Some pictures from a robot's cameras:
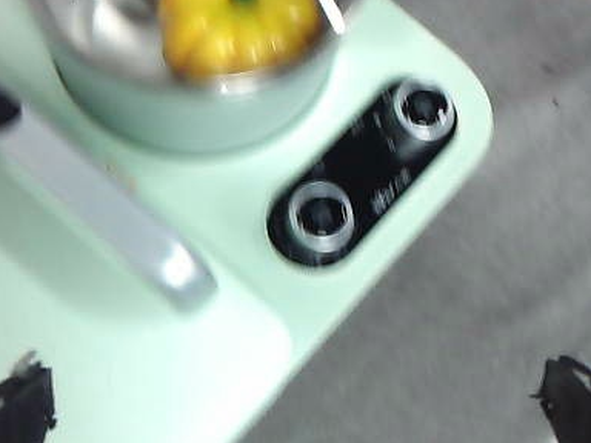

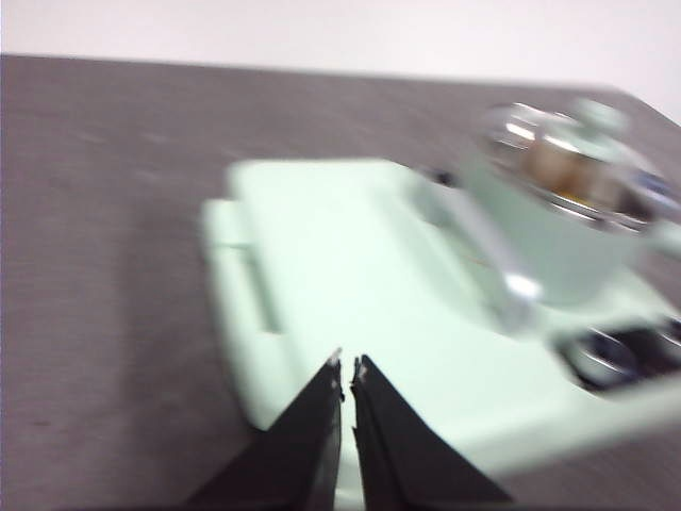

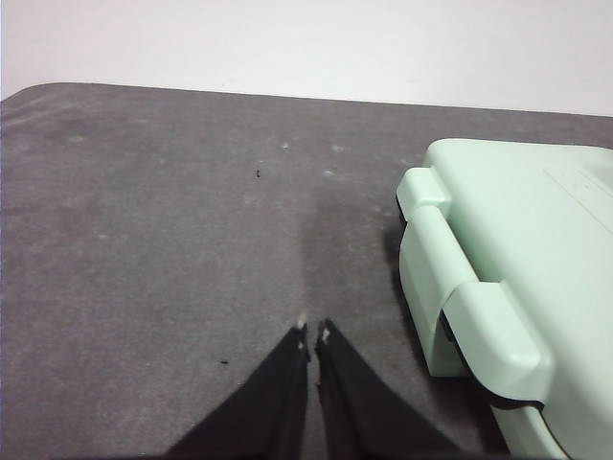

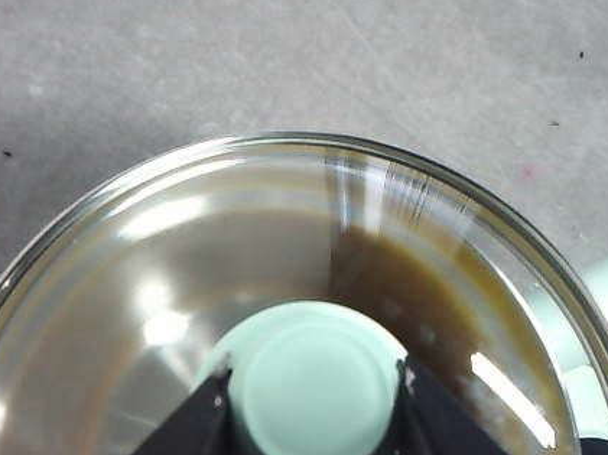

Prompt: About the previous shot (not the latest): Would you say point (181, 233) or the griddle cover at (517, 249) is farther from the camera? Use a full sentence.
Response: Comparing the griddle cover at (517, 249) and point (181, 233), the more distant object is point (181, 233).

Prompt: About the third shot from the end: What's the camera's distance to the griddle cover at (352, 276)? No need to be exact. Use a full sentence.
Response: The griddle cover at (352, 276) sits 32cm from the camera.

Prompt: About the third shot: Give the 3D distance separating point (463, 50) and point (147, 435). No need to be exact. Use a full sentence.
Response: Measured in 3D, the distance from point (463, 50) to point (147, 435) is 66cm.

